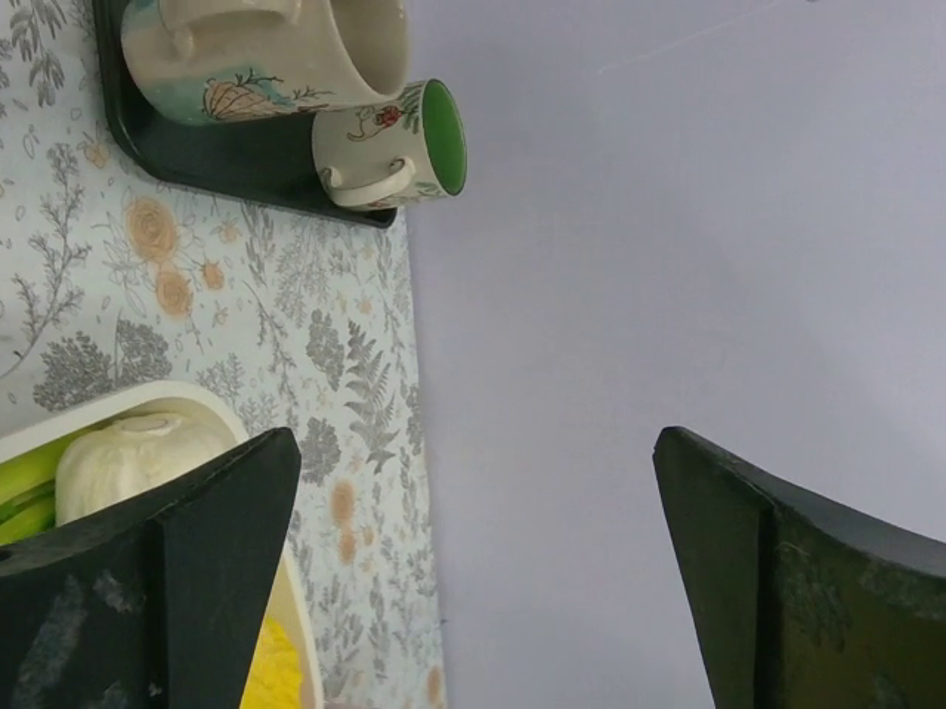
If someone said the camera shows the mug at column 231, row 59 on the gripper's left, would you disagree or agree?
Answer:
Agree.
Which direction in the camera image, right or left, would you advise sending the gripper so it ends up nearer the mug?
Answer:
Left.
